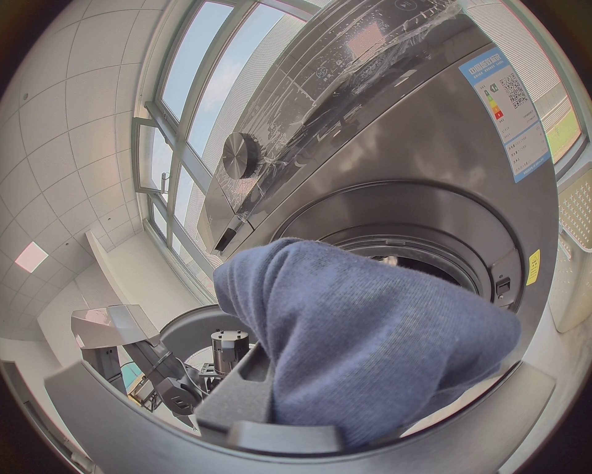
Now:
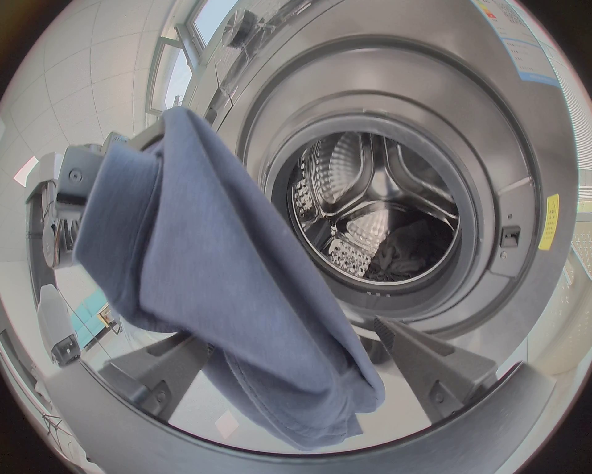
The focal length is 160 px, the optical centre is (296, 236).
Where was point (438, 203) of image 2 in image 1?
hidden
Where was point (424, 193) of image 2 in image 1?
hidden
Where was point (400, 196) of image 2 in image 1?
hidden
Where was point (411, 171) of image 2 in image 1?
hidden
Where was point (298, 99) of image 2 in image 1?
[321, 229]
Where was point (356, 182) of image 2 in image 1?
hidden
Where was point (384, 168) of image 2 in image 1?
hidden
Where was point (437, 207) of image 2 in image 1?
hidden
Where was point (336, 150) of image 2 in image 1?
hidden
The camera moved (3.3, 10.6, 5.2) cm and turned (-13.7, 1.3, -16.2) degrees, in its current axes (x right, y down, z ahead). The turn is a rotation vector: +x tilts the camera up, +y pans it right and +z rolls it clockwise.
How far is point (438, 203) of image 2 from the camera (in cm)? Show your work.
Match in image 1: hidden, so can't triangulate
Estimated depth ≈ 32.9 cm
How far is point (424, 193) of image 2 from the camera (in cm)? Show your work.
Match in image 1: hidden, so can't triangulate
Estimated depth ≈ 33.7 cm
